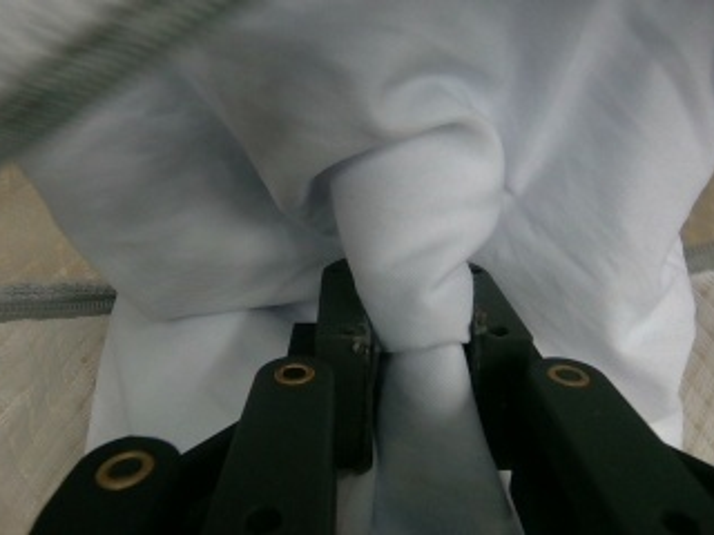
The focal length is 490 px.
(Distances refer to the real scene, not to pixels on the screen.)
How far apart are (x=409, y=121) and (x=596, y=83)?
42mm

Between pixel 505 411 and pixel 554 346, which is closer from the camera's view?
pixel 505 411

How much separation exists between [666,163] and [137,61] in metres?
0.100

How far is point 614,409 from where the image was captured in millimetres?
63

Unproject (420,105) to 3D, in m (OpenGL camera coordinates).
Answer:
(0.010, 0.025, -0.073)

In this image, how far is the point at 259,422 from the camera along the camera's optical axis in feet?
0.195

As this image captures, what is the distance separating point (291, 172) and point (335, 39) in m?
0.023

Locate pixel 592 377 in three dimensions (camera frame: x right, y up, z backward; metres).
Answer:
(0.034, -0.016, -0.069)

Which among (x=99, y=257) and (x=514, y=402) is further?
(x=99, y=257)

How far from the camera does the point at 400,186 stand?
0.074 m

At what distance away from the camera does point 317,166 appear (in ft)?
0.261

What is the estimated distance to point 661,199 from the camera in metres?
0.095

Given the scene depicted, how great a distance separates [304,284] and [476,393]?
47 mm

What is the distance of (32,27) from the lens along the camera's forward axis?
0.256 ft

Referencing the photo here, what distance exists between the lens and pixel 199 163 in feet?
0.313

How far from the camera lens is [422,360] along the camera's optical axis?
0.252 feet
